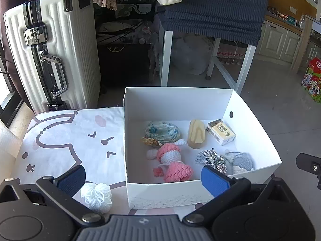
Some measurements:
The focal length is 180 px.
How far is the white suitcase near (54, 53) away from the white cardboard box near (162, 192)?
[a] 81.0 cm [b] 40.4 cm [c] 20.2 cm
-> [b] 40.4 cm
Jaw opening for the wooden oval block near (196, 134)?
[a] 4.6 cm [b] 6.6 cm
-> [a] 4.6 cm
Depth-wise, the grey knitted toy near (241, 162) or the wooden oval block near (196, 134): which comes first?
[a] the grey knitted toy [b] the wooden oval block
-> [a] the grey knitted toy
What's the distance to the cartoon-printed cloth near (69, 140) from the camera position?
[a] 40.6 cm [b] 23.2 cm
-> [a] 40.6 cm
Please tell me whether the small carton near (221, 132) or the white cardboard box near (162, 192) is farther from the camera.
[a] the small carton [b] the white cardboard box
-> [a] the small carton
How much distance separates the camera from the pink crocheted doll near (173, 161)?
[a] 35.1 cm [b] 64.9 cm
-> [a] 35.1 cm
